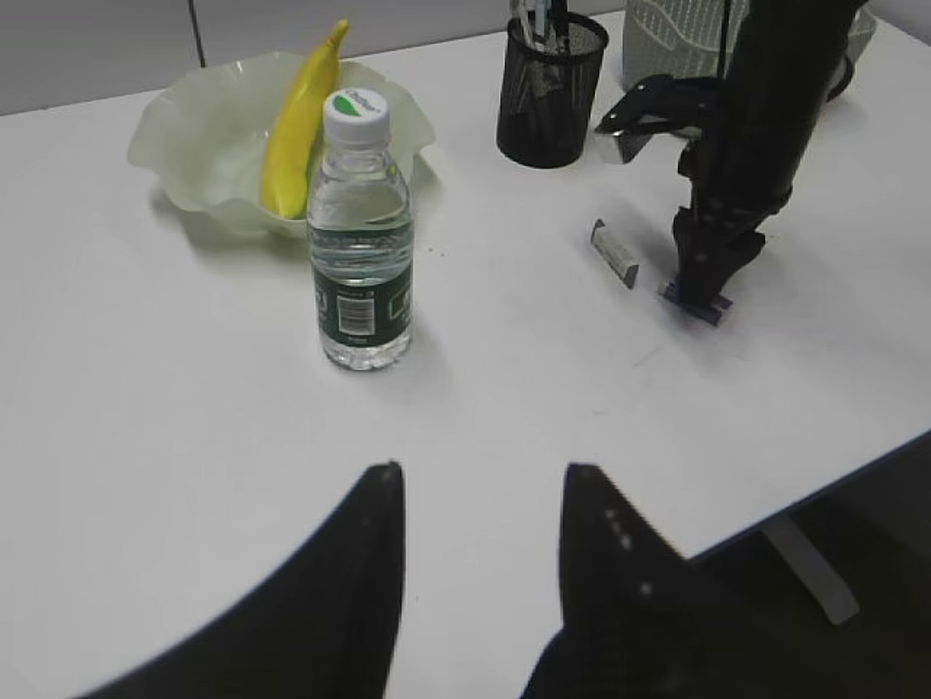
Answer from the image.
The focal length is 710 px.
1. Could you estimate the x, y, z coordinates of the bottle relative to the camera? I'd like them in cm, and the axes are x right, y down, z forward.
(-5.5, -4.2, 37.5)
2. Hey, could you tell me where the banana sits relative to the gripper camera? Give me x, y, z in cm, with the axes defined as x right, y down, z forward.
(-12.9, -15.6, 55.3)
